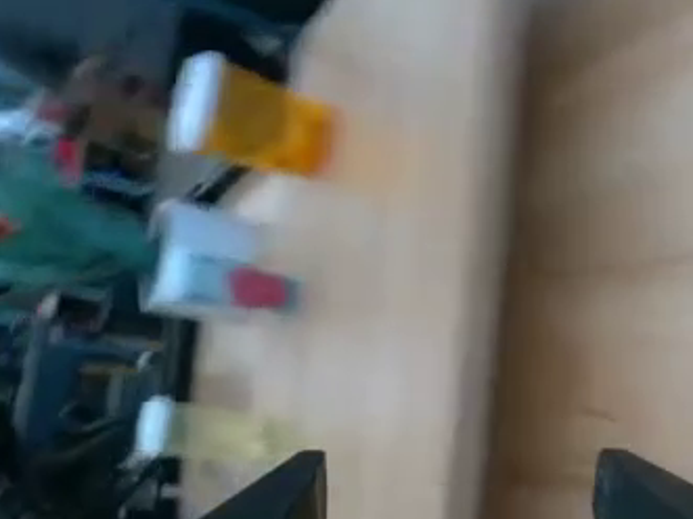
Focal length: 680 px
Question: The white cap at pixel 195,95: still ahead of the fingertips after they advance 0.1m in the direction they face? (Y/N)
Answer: Y

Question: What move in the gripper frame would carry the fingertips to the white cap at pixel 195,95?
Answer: 0.112m to the left, 0.062m up, 0.261m forward

